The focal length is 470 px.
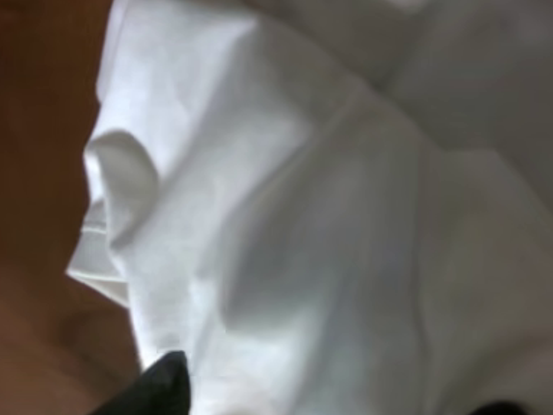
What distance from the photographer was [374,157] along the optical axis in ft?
0.307

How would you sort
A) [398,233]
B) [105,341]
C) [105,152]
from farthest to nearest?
[105,341] > [105,152] > [398,233]

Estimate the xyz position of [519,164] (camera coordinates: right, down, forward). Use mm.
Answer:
(74, -13, 136)

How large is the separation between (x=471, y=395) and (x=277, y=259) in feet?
0.142

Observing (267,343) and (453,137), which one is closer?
(267,343)

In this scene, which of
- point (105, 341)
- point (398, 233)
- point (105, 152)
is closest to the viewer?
point (398, 233)

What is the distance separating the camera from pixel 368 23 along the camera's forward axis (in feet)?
0.477

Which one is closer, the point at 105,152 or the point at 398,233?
the point at 398,233

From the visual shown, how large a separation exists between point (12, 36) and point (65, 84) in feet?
0.144

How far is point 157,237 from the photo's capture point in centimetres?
11.7

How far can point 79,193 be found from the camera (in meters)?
0.283

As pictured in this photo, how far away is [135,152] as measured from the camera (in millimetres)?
130

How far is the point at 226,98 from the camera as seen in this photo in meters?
0.112

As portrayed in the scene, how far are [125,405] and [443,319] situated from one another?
0.174ft

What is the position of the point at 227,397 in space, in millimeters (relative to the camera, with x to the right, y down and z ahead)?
(-10, 41, 102)

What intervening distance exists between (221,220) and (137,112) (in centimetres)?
4.2

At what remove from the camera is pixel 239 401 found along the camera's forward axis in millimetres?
100

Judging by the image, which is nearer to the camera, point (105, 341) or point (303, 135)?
point (303, 135)

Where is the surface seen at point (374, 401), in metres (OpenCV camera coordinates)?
(0.017, 0.034, 0.079)

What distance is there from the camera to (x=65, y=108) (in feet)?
0.852

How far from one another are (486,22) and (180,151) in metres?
0.092

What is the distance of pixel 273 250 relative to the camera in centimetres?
9.5
